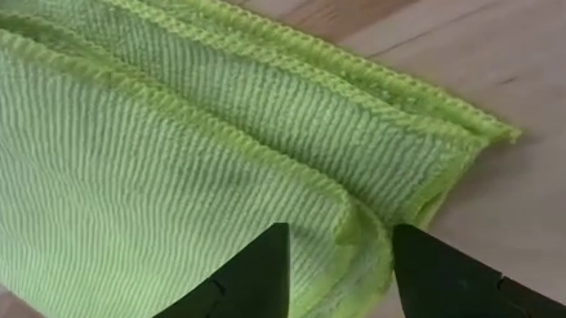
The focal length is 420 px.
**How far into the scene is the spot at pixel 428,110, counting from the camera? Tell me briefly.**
Roughly 8.7cm from the viewpoint.

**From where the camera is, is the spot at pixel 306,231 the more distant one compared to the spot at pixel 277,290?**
Yes.

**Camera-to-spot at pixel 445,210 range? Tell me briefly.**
About 10.3cm.

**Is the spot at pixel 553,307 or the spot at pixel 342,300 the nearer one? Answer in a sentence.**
The spot at pixel 553,307 is in front.

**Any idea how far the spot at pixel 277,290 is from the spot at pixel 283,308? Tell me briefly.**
Estimated: 0.9cm.

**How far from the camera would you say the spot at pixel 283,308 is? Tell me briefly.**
Close to 9.0cm.

